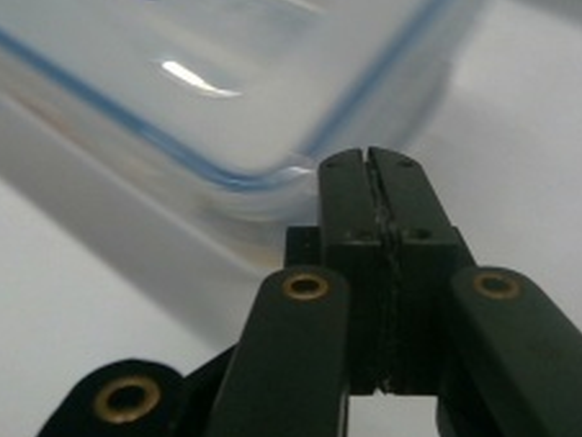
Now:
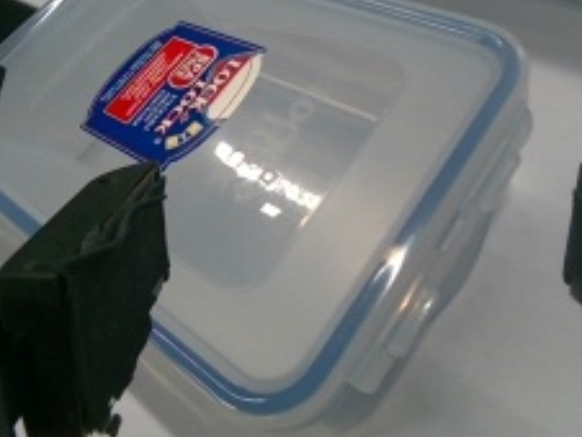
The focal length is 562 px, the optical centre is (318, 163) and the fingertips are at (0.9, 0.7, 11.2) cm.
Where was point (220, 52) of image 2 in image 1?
out of view
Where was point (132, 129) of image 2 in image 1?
out of view
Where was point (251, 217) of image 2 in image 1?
[236, 42]
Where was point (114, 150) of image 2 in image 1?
out of view
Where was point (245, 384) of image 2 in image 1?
[231, 170]
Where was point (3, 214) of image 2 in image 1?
out of view
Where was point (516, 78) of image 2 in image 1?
out of view
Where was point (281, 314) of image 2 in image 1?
[266, 119]
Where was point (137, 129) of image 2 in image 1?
out of view
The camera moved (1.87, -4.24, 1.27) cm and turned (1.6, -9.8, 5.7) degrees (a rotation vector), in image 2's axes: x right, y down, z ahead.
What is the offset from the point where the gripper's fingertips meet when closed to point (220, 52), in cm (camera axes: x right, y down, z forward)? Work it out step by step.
Match in image 1: out of view, so can't triangulate
Depth by eye: about 18.2 cm
Right of the camera = (x - centre x) * depth / focal length = (220 - 318) * 18.2 / 562 = -3.2 cm
Down from the camera = (y - centre y) * depth / focal length = (52 - 163) * 18.2 / 562 = -3.6 cm
From the fingertips = (right, down, depth) - fingertips = (-3.2, -3.6, 18.2) - (0.9, 0.7, 11.2) = (-4.1, -4.3, 7.0) cm
If I closed now, would that point be between the fingertips? no
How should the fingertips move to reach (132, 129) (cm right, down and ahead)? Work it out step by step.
Match in image 1: out of view, so can't triangulate
Depth by eye: about 17.3 cm
Right of the camera = (x - centre x) * depth / focal length = (132 - 318) * 17.3 / 562 = -5.7 cm
Down from the camera = (y - centre y) * depth / focal length = (129 - 163) * 17.3 / 562 = -1.0 cm
From the fingertips = (right, down, depth) - fingertips = (-5.7, -1.0, 17.3) - (0.9, 0.7, 11.2) = (-6.6, -1.7, 6.1) cm
If I closed now, would that point be between the fingertips? no
